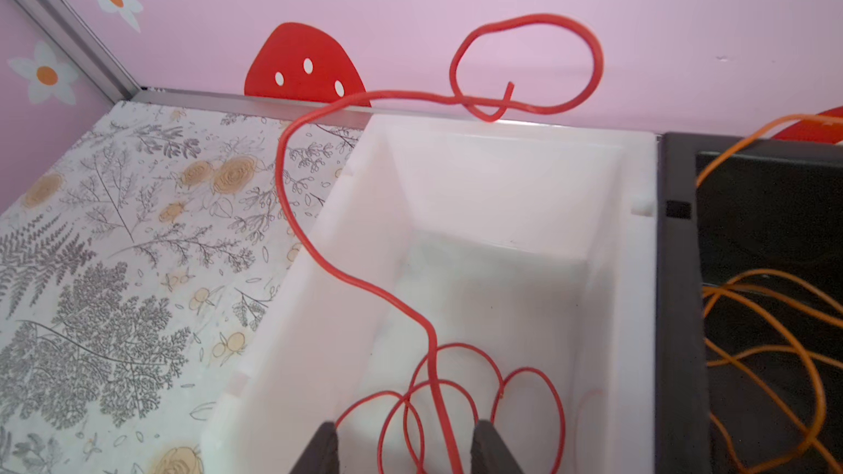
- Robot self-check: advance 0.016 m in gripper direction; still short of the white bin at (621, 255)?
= yes
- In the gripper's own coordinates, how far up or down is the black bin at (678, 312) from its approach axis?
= up by 0.023 m
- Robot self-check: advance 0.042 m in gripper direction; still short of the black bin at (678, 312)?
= no
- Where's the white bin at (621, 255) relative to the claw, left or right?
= right
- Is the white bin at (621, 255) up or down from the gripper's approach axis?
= up
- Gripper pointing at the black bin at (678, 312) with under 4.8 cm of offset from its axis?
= no
